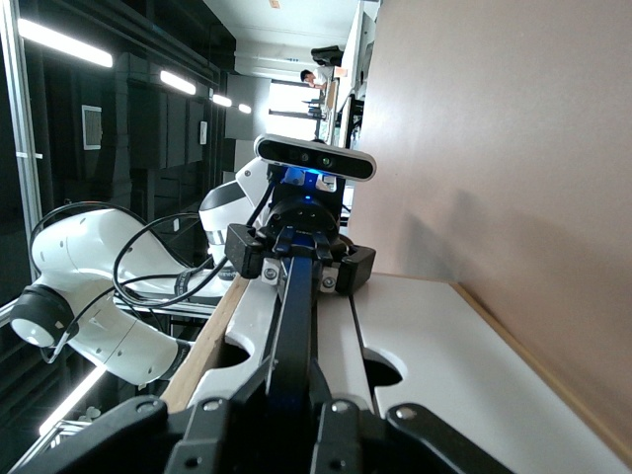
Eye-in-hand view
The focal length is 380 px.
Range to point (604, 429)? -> 18.4 cm.
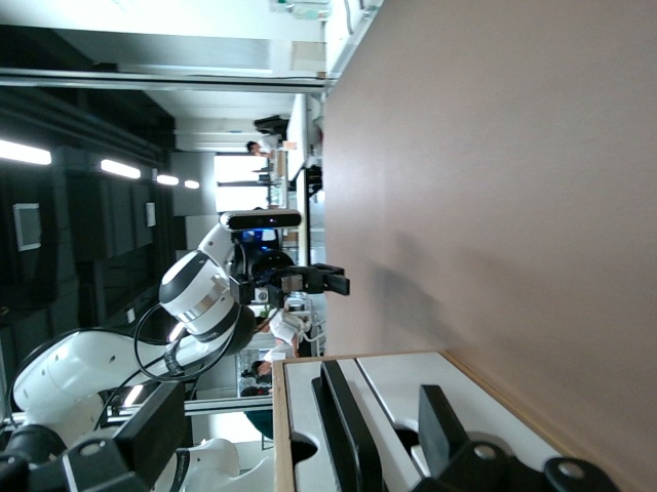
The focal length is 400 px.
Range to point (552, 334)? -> 29.7 cm.
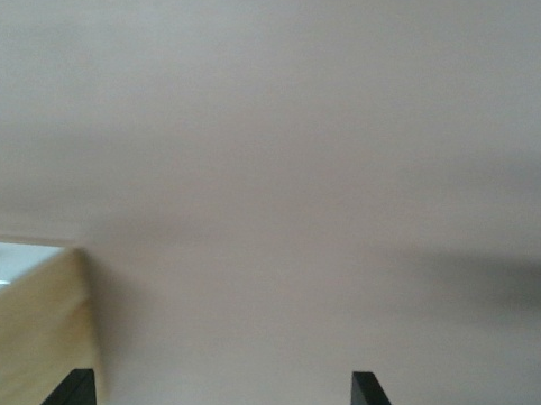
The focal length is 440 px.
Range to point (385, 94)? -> 42.8 cm.
